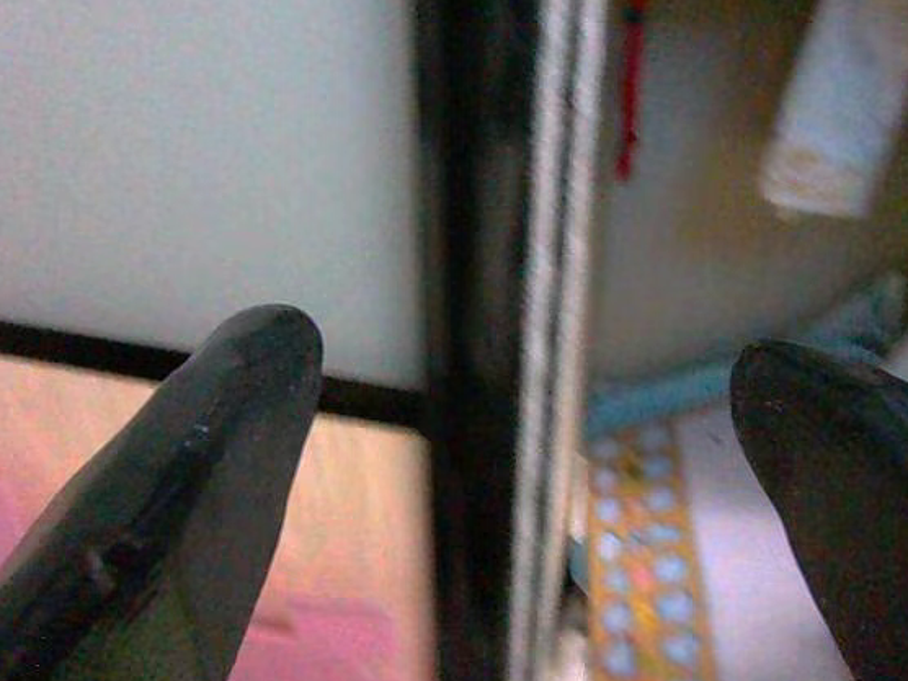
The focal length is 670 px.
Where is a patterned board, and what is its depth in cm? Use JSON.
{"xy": [649, 624], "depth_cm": 63.5}
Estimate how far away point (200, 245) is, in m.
0.290
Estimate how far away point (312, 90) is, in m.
0.239
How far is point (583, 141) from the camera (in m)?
0.238
